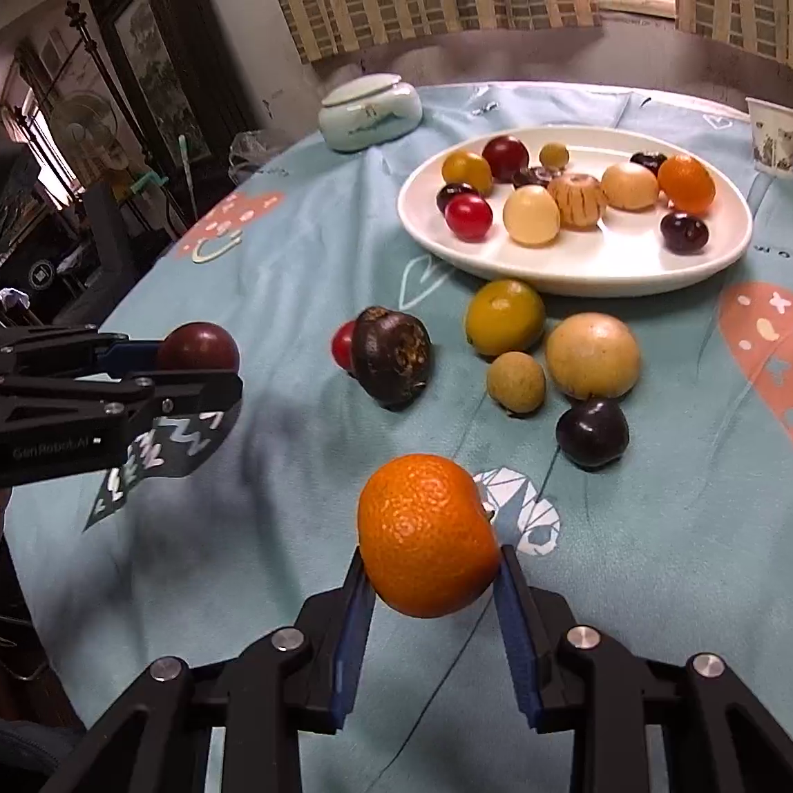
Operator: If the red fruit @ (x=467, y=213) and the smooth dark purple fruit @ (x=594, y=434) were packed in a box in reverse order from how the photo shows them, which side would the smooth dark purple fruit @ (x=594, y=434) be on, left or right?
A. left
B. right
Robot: A
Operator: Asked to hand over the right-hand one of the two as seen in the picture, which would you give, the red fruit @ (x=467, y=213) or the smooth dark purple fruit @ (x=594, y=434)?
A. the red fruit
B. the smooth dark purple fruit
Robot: B
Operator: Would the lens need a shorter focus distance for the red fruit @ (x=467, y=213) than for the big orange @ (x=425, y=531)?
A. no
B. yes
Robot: A
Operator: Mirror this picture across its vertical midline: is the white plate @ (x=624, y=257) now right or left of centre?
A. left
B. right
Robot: A
